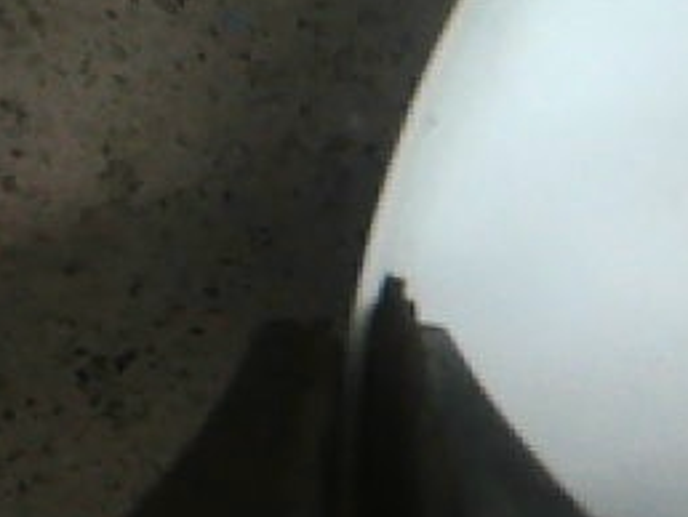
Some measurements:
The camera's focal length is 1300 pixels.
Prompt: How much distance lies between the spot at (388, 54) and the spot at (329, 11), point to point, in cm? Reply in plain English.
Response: The actual distance between the spot at (388, 54) and the spot at (329, 11) is close to 1 cm.

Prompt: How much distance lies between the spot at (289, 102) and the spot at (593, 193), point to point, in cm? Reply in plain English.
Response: The actual distance between the spot at (289, 102) and the spot at (593, 193) is close to 4 cm.

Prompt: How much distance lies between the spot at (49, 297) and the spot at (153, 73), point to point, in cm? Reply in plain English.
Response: The actual distance between the spot at (49, 297) and the spot at (153, 73) is close to 3 cm.

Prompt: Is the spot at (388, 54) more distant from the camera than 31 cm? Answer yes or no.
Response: no

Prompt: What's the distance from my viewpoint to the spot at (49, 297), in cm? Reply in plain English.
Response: The camera sees the spot at (49, 297) at a depth of 16 cm.

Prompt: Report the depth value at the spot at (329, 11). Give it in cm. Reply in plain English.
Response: The depth of the spot at (329, 11) is 17 cm.

